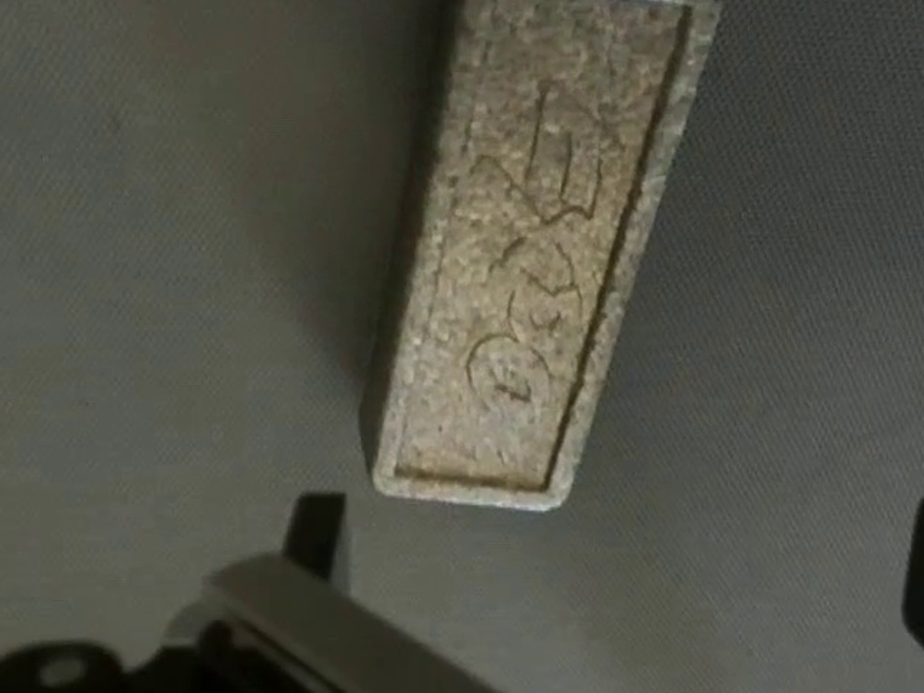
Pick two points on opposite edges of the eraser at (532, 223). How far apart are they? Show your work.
True span: about 4.9 cm
Opposite edges: (417, 195), (642, 251)
Span in pixels = sqrt((642 - 417)^2 + (251 - 195)^2) = 232 px
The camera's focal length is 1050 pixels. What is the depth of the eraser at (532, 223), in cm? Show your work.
Depth = focal length * true span / span in pixels = 1050 * 4.9 / 232 = 22.2 cm
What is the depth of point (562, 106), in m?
0.208
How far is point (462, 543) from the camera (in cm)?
29.3
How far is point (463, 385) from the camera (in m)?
0.239
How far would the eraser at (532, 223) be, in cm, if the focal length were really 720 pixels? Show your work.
Depth = focal length * true span / span in pixels = 720 * 4.9 / 232 = 15.2 cm
